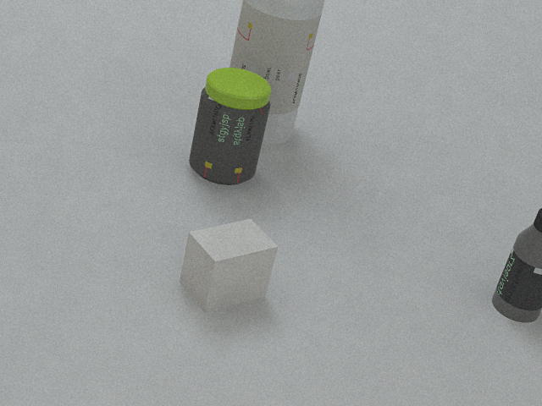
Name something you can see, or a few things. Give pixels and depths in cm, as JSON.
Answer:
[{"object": "block", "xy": [227, 265], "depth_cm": 83.6}]

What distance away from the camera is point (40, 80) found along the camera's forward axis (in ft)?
3.756

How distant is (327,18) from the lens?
1.492 metres

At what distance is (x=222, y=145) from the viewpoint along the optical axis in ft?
3.291

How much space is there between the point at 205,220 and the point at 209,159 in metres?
0.075

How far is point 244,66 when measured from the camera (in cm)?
108.4

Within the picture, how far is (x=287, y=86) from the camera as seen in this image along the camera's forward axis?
3.578 feet

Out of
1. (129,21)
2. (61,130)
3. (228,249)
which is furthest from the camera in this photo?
(129,21)

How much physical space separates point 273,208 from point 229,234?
6.37 inches

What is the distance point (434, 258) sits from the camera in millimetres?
999

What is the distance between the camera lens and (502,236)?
1.062 m

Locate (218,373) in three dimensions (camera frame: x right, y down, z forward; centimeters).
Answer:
(-4.3, 13.8, 79.4)

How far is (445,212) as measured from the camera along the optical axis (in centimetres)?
107.9

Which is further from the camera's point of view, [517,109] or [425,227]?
[517,109]

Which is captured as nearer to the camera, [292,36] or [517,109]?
[292,36]

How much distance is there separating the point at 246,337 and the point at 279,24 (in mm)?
369

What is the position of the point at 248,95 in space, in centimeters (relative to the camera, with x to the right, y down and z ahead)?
(-2.2, -10.8, 98.3)

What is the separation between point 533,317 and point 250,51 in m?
0.411
